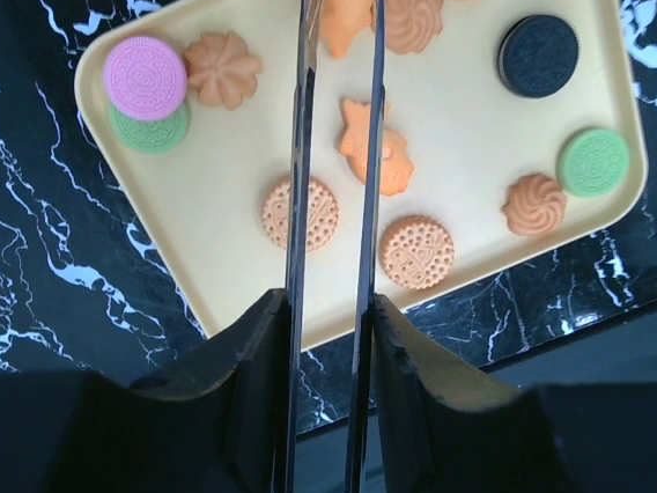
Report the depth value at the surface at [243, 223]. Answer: 28.9 centimeters.
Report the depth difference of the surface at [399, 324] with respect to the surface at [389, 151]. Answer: -15.4 centimeters.
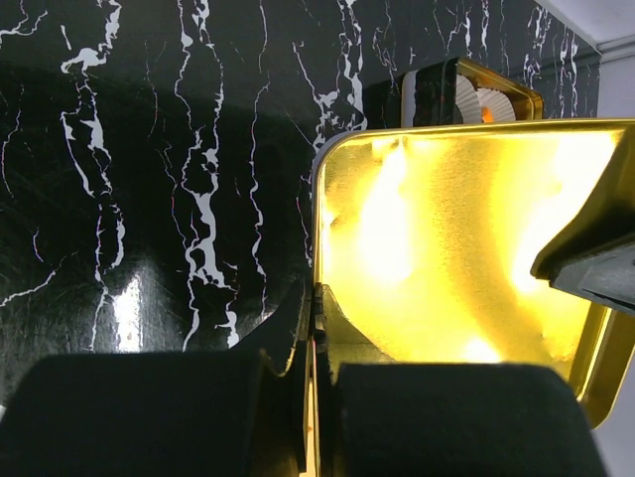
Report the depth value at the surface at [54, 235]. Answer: 19.8 centimeters.
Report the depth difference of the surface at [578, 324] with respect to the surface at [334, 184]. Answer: 6.6 centimeters.
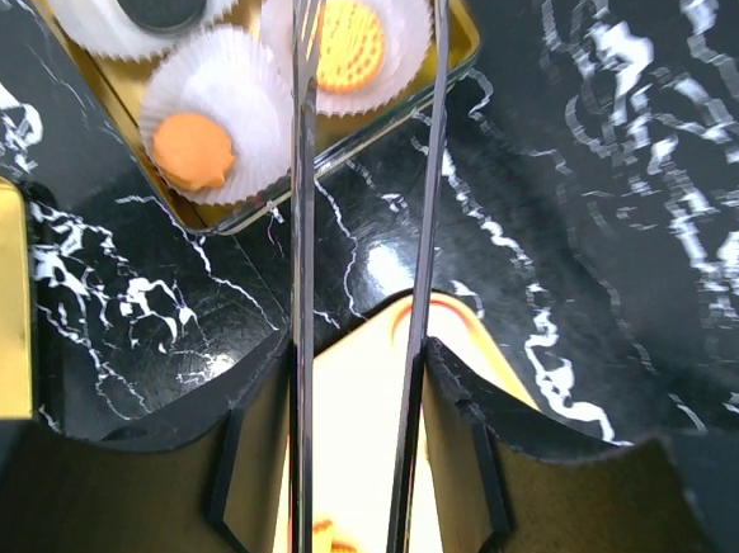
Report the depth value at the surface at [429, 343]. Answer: 13.7 centimeters.
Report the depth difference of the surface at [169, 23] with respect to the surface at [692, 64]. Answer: -4.2 centimeters.
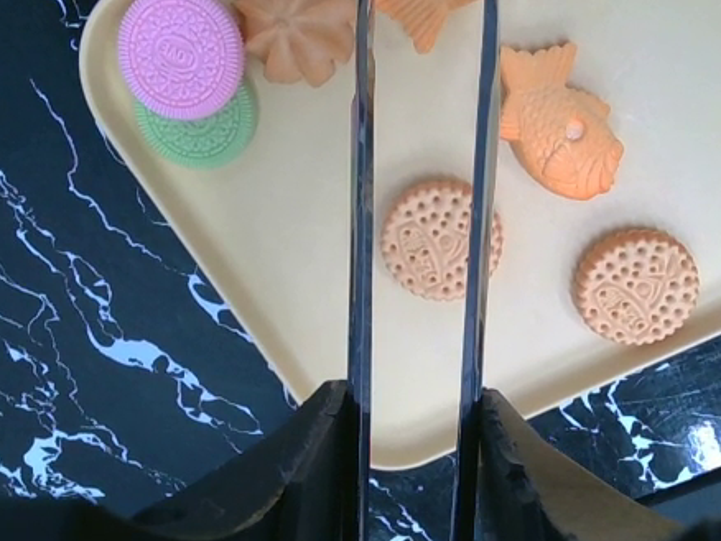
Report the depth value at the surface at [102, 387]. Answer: 30.7 centimeters.
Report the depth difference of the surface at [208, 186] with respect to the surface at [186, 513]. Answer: 19.2 centimeters.
